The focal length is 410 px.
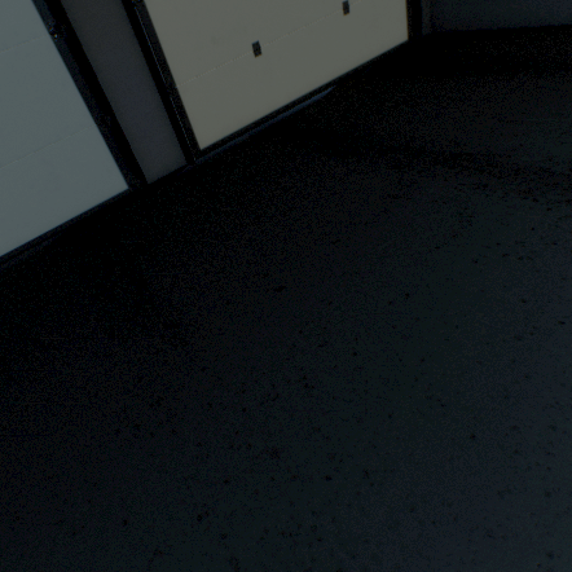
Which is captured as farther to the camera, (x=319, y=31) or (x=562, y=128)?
(x=319, y=31)

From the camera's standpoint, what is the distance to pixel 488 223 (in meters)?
1.68

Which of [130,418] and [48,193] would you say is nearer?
[130,418]

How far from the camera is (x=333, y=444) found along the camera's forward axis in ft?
3.75

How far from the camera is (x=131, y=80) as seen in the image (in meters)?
2.51

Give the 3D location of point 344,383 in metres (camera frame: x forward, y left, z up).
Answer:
(1.28, -0.17, -0.29)

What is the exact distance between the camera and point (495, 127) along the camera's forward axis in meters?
2.25

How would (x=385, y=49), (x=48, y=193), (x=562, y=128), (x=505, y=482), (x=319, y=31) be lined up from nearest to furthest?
(x=505, y=482), (x=562, y=128), (x=48, y=193), (x=319, y=31), (x=385, y=49)

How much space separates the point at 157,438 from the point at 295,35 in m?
3.01

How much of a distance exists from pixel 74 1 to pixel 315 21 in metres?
1.76

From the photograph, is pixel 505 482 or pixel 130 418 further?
pixel 130 418

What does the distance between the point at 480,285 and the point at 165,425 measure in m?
1.13

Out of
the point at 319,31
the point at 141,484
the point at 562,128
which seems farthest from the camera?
the point at 319,31

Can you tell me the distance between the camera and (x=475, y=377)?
47.4 inches

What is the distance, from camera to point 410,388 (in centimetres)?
122

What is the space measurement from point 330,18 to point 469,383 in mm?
3098

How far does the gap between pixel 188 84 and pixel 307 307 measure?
2005 mm

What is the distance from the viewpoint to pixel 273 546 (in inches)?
38.9

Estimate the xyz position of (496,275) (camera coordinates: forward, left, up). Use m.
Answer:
(1.47, -0.70, 0.04)

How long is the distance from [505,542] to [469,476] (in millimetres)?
137

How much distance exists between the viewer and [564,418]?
107cm

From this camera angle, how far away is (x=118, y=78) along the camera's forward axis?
2454 millimetres

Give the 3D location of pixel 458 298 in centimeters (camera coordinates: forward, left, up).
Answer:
(143, -56, -4)
